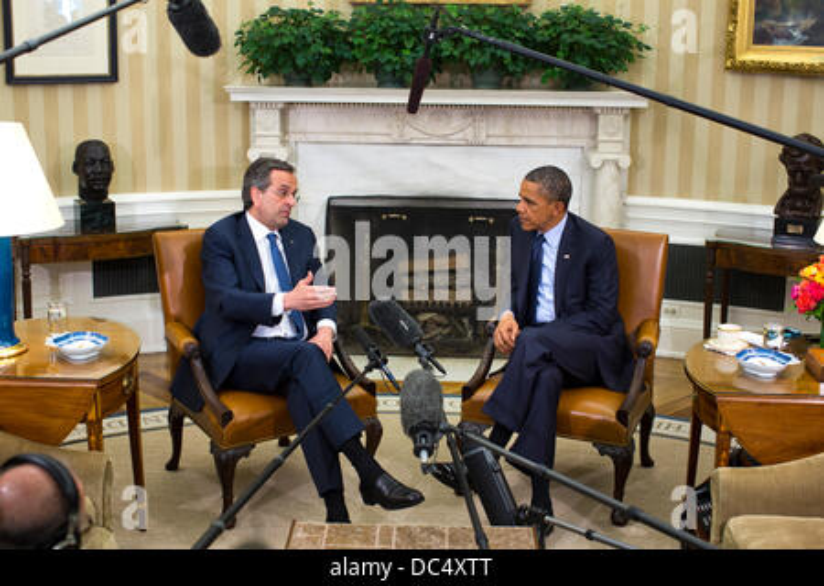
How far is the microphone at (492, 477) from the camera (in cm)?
188.2
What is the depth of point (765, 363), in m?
3.885
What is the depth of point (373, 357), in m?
2.373
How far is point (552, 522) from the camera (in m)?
1.904
